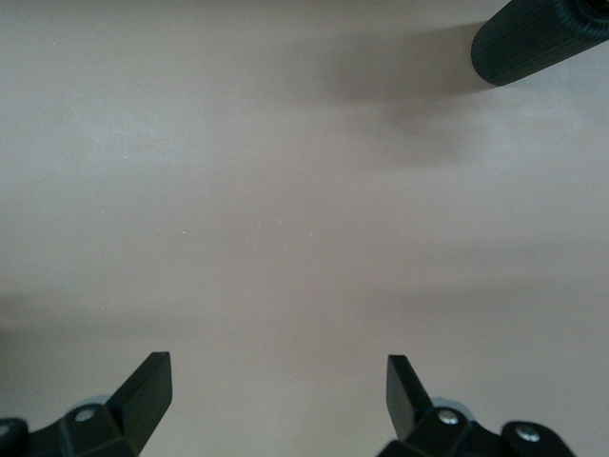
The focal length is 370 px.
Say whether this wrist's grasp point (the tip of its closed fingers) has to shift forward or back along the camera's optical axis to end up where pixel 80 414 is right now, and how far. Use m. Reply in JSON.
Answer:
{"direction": "back", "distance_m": 0.053}

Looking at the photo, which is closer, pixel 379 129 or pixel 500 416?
pixel 379 129

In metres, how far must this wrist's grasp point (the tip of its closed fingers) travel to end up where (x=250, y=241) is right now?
0.43

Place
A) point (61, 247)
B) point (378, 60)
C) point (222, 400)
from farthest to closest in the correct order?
point (222, 400) > point (61, 247) > point (378, 60)

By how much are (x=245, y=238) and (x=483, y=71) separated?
0.43 m

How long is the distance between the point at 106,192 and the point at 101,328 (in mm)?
226

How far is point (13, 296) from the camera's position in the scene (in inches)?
23.46

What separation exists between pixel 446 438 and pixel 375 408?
1.948ft

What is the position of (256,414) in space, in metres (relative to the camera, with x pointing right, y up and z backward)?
(-0.087, -0.317, -0.629)

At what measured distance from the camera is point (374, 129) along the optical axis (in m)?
0.56

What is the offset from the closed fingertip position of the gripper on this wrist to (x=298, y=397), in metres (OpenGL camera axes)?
(-0.004, -0.225, -0.461)

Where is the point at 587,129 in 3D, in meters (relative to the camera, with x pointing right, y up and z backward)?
(0.427, 0.154, -0.555)

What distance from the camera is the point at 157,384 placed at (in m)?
0.14

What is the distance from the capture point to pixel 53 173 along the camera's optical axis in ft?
1.85

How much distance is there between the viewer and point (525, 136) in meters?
0.56

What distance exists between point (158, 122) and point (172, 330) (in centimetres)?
33.3

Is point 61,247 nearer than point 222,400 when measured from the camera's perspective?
Yes

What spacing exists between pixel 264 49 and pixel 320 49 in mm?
82

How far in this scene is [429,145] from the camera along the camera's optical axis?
559mm

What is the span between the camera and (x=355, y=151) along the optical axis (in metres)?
0.56

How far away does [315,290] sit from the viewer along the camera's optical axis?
0.59 metres

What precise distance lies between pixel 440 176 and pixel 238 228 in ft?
1.06

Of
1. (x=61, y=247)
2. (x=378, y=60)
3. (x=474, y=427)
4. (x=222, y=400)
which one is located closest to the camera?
(x=474, y=427)

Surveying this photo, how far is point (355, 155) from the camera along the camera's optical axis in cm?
56.1

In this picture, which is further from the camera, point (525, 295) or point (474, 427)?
point (525, 295)

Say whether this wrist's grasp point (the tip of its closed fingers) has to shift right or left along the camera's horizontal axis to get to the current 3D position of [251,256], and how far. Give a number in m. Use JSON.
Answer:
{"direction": "left", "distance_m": 0.077}

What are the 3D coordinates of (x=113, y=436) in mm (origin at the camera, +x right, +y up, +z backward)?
(-55, -59, -104)
